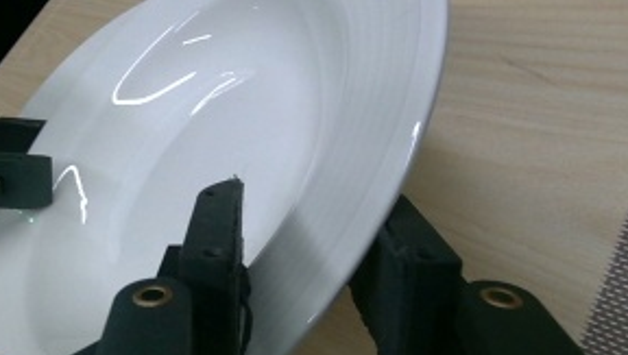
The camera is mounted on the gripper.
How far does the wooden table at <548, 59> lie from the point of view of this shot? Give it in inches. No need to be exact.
about 8 inches

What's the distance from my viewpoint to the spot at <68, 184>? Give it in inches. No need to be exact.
about 8 inches

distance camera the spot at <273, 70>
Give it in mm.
about 182 millimeters

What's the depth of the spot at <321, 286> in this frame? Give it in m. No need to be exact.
about 0.08 meters

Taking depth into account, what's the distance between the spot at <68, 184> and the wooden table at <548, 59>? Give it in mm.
about 205 millimeters

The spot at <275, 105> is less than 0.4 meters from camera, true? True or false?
true

